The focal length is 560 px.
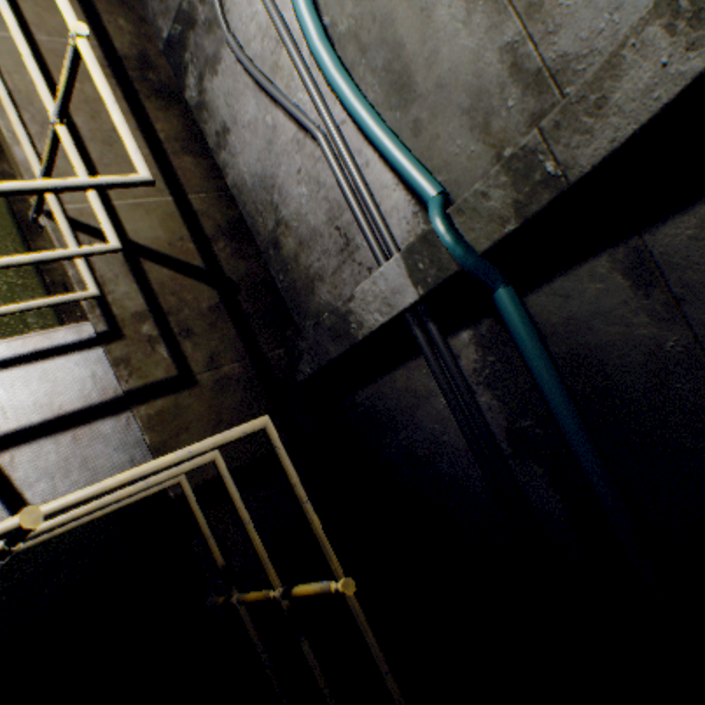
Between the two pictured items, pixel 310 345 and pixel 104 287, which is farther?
pixel 310 345

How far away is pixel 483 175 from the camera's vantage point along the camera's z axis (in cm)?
279

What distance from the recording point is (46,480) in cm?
270

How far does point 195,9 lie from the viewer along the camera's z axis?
4.01m

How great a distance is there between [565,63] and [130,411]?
266cm

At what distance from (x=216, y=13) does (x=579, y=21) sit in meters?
2.59

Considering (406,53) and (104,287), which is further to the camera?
(104,287)

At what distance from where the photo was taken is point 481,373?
10.1 ft

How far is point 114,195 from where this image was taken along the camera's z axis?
362 cm

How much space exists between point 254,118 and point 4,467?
2.68m

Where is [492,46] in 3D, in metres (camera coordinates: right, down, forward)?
(0.58, -1.29, 2.59)

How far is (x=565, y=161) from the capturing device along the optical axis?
7.34 ft

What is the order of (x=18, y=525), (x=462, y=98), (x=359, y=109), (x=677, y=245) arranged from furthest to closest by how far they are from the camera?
(x=359, y=109) → (x=462, y=98) → (x=677, y=245) → (x=18, y=525)

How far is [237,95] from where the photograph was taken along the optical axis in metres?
3.93

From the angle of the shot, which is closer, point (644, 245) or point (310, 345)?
point (644, 245)

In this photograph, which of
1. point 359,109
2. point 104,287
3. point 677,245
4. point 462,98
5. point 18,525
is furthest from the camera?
point 104,287

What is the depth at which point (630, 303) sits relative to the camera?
7.99ft

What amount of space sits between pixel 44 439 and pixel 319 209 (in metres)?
2.13

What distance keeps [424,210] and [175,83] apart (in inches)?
97.7

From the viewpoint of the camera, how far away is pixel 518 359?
2.91 meters

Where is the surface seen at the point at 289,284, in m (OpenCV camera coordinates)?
(-0.47, -0.47, 4.04)

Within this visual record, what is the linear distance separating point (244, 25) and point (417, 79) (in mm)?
1470

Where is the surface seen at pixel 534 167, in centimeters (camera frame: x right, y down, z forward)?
(70, -71, 235)
